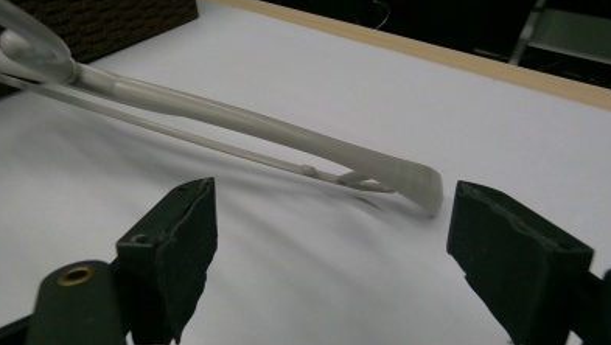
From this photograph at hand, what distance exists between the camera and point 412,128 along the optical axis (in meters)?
0.307

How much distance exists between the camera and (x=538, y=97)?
1.115 ft

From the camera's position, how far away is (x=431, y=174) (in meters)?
0.206

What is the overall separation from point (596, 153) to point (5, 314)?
43.0 cm

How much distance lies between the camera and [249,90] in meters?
0.358

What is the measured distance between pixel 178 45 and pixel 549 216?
441mm

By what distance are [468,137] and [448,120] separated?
2.8cm

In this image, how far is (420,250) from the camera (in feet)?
0.706

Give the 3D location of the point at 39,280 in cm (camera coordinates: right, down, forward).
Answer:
(-16.5, 6.7, 20.5)

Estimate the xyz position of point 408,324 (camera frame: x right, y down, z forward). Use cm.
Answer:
(5.6, 8.2, 18.3)

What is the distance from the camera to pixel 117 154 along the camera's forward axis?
28.8 centimetres

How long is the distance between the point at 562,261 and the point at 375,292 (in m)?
0.141

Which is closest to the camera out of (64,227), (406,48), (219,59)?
(64,227)

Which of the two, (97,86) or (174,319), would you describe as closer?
(174,319)

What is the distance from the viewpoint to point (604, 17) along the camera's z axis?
1.288 meters

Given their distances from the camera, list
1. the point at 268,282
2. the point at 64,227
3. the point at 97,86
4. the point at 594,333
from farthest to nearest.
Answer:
the point at 64,227 → the point at 268,282 → the point at 97,86 → the point at 594,333

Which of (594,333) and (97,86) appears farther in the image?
(97,86)

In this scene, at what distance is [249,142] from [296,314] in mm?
158

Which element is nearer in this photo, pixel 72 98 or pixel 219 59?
pixel 72 98

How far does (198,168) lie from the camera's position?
273 millimetres

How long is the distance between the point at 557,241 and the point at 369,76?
1.083 feet

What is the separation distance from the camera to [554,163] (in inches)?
10.63

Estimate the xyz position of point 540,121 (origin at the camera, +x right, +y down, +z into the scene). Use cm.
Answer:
(21.4, -4.6, 31.0)
